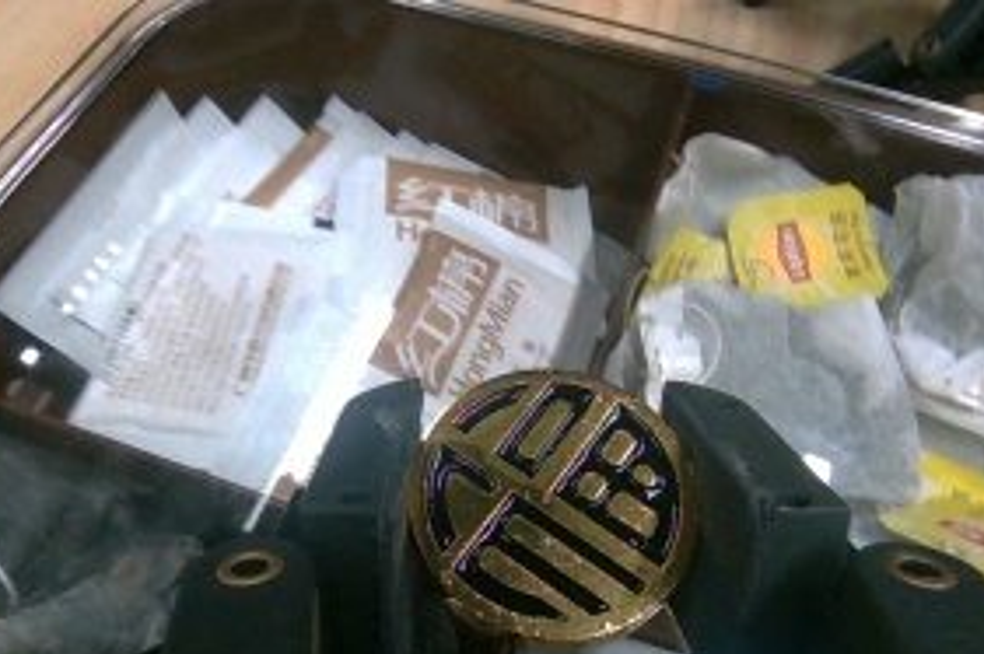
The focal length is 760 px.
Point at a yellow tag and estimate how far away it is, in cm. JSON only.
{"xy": [807, 260], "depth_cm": 16.8}
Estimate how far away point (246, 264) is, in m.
0.177
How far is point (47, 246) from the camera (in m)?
0.165
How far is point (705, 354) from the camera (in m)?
0.134
